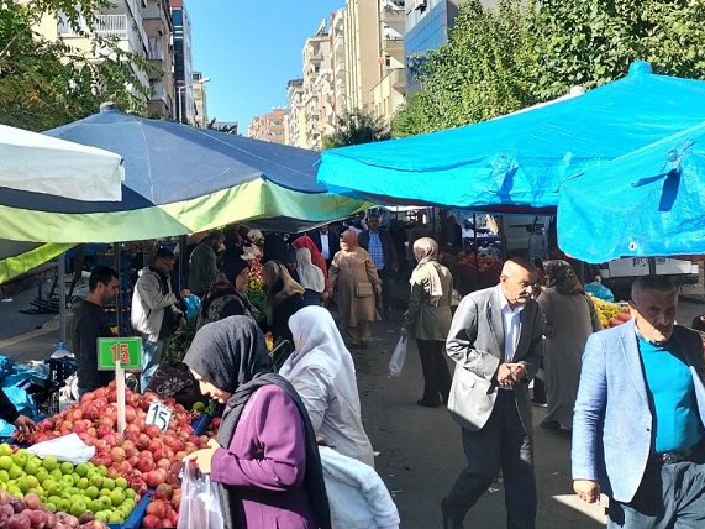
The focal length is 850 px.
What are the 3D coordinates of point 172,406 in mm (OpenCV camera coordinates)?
(-1179, 927, 5490)

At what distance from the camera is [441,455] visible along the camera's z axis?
25.3 ft

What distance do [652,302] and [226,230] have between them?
12052 millimetres

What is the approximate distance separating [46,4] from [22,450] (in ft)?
30.9

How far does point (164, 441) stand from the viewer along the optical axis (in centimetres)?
469

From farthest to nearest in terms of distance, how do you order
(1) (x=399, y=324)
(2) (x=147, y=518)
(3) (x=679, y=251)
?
(1) (x=399, y=324), (2) (x=147, y=518), (3) (x=679, y=251)

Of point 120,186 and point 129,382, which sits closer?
point 120,186

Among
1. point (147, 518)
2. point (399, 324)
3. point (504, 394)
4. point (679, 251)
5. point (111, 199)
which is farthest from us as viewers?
point (399, 324)

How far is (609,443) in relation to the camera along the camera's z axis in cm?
400

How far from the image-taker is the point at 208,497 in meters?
3.35

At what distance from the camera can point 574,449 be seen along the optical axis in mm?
4117

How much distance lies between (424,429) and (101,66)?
775 cm

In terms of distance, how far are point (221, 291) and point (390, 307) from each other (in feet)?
37.2

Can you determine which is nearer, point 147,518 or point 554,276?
point 147,518

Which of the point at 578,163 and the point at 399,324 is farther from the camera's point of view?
the point at 399,324

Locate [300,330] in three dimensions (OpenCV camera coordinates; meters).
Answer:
(-0.25, 0.32, 4.08)

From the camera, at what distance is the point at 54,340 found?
1394 centimetres

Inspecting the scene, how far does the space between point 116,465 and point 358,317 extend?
347 inches

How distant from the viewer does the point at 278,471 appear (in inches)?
121

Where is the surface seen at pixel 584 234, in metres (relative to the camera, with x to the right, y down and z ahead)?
(0.98, -0.13, 3.78)

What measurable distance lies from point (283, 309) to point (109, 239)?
535cm

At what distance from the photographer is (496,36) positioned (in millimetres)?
22462

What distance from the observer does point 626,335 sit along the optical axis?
4077 millimetres
